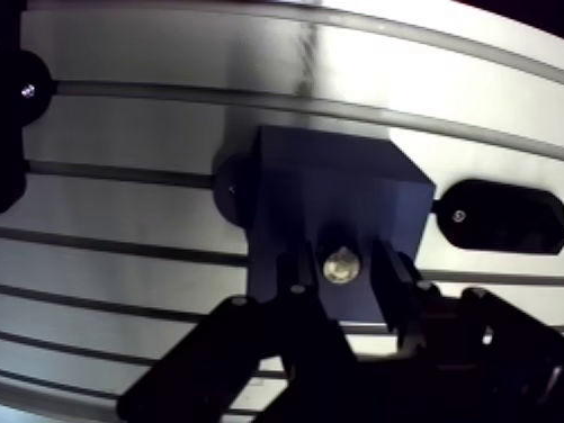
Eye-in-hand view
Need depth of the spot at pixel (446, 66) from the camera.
The spot at pixel (446, 66) lies at roughly 22.1 cm from the camera.

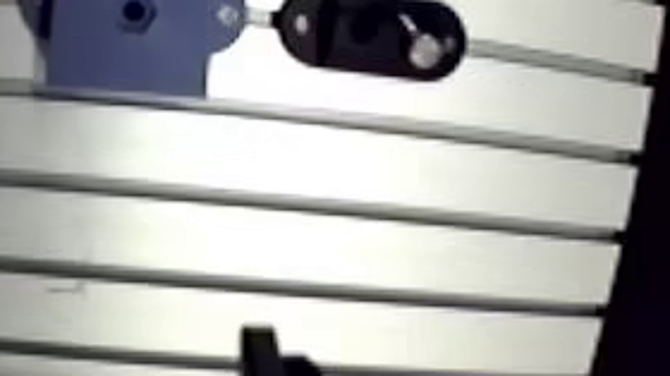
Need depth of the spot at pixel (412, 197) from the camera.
The spot at pixel (412, 197) lies at roughly 52.7 cm from the camera.

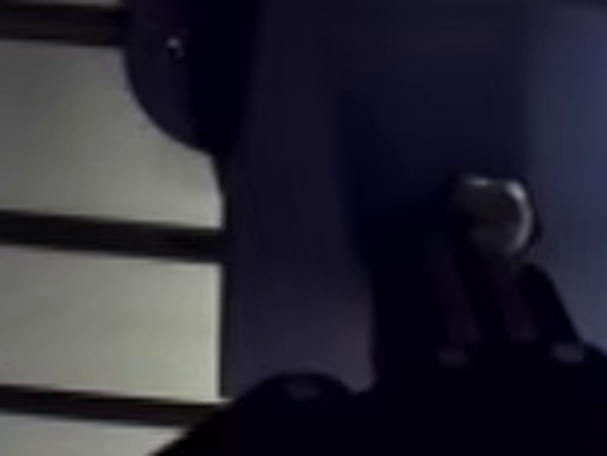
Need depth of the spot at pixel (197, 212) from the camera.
The spot at pixel (197, 212) lies at roughly 25.6 cm from the camera.

